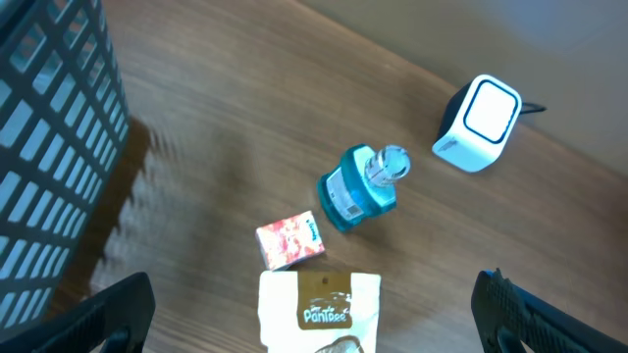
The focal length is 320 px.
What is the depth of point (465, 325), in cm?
43.8
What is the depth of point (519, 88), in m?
0.54
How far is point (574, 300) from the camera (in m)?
0.50
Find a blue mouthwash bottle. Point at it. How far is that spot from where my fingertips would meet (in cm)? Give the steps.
Where the fingertips would meet: pixel (311, 289), depth ≈ 9.5 cm
Blue mouthwash bottle: pixel (356, 187), depth ≈ 32.3 cm
Ahead = object depth - fingertip depth = 32.3 - 9.5 = 22.8 cm
Right of the fingertips ≈ 4.3 cm
Down from the fingertips ≈ -2.3 cm
Distance = √(ahead² + right² + down²) = √(22.8² + 4.3² + (-2.3)²) = 23.3 cm
